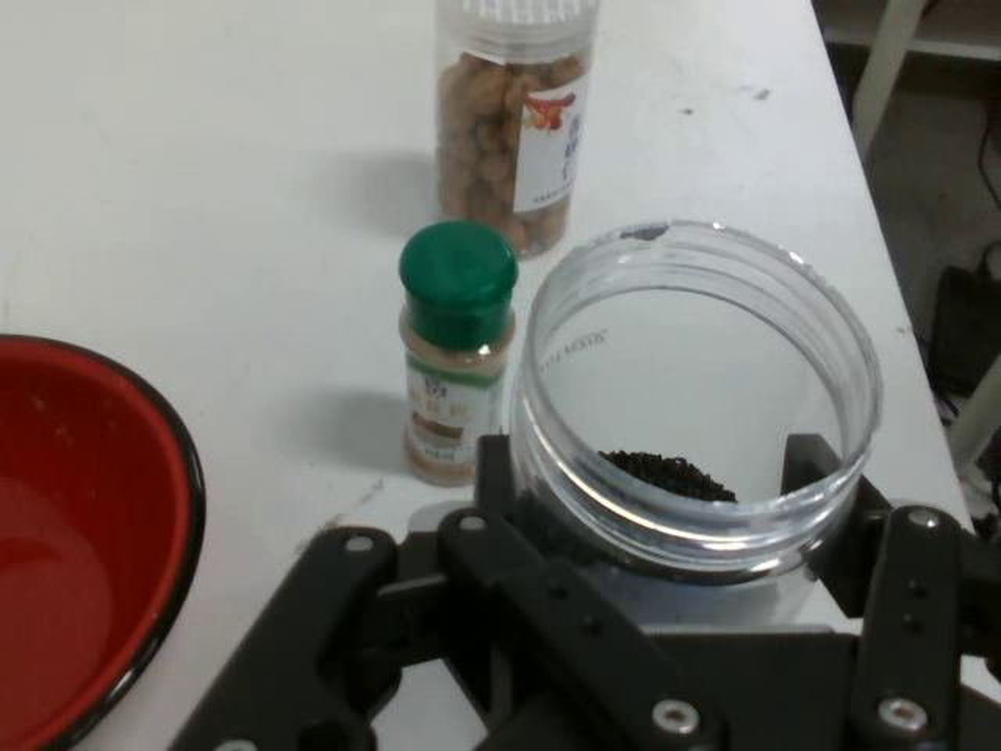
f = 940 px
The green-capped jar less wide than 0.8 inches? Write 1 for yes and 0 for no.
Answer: 0
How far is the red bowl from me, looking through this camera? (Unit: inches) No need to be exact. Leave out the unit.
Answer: 13
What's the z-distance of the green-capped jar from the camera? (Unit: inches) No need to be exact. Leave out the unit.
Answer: 11
